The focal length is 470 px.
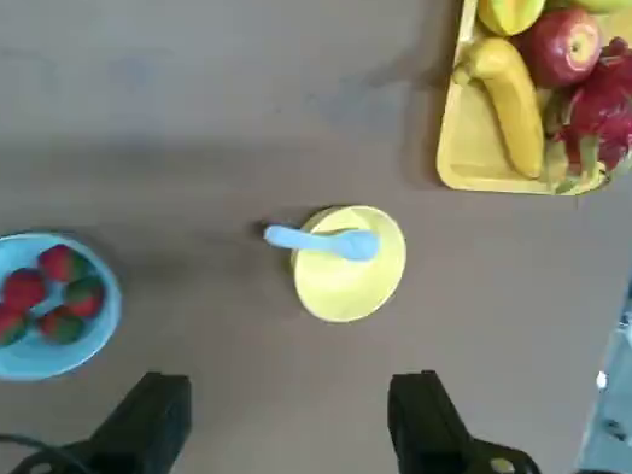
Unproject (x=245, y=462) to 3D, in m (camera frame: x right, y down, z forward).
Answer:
(-0.080, 0.256, 0.530)

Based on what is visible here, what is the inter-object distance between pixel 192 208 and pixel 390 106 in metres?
0.220

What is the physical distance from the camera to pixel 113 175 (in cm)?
39.2

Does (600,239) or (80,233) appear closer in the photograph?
(80,233)

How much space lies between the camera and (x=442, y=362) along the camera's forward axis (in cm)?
60.5

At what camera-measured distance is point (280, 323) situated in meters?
0.495

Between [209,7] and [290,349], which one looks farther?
[290,349]

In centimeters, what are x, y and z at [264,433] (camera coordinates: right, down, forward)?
(-5.8, 22.3, 52.9)

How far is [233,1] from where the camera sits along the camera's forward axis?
15.28 inches

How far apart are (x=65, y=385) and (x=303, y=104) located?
0.338 meters

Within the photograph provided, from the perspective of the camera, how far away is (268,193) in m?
0.448

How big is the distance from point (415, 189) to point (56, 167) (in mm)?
346

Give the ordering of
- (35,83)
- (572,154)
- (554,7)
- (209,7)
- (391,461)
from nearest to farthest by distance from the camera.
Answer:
1. (35,83)
2. (209,7)
3. (554,7)
4. (572,154)
5. (391,461)

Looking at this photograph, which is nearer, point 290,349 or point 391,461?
point 290,349

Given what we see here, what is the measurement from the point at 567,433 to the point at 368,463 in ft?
1.274

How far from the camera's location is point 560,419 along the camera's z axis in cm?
74.9

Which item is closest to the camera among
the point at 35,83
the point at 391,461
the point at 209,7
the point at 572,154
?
the point at 35,83

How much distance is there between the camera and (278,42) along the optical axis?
0.412 meters

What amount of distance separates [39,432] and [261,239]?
0.270m

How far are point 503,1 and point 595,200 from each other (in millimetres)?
336

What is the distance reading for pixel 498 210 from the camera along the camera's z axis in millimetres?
568

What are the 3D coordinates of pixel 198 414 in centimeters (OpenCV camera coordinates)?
(-12.3, 18.5, 48.9)

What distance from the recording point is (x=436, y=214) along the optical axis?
53.2cm
